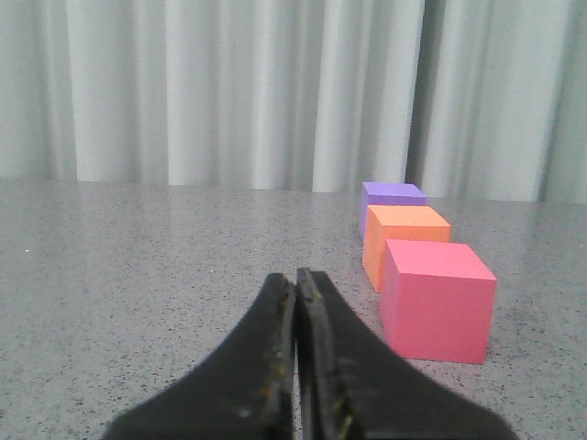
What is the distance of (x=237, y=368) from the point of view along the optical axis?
0.073m

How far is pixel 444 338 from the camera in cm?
29.4

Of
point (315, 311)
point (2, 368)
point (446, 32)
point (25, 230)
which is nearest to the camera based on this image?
point (315, 311)

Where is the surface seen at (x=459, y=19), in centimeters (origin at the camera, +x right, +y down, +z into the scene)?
(23.5, -25.7, 64.8)

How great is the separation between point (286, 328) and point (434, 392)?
35 millimetres

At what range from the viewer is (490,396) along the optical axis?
0.879 feet

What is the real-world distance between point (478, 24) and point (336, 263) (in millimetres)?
451

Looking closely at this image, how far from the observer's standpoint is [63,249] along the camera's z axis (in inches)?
17.87

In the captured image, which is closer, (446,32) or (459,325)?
(459,325)

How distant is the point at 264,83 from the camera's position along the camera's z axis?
67.6cm

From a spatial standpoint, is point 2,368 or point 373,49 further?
point 373,49

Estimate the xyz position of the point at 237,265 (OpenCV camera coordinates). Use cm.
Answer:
(-5.5, 6.3, 43.2)

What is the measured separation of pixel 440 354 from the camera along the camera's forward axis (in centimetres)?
29.8

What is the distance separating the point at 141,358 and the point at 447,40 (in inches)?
23.35

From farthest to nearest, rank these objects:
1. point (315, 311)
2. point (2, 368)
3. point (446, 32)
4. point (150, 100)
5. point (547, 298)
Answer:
point (150, 100) → point (446, 32) → point (547, 298) → point (2, 368) → point (315, 311)

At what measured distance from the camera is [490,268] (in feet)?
1.487

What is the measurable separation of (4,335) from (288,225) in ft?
1.039

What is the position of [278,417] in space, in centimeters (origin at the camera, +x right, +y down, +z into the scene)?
(-0.2, 2.8, 5.9)

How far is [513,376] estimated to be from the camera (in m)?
0.287

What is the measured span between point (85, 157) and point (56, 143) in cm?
6.6

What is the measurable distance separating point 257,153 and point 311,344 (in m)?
0.627

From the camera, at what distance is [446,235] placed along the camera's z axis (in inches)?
14.88

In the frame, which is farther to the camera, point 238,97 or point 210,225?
point 238,97
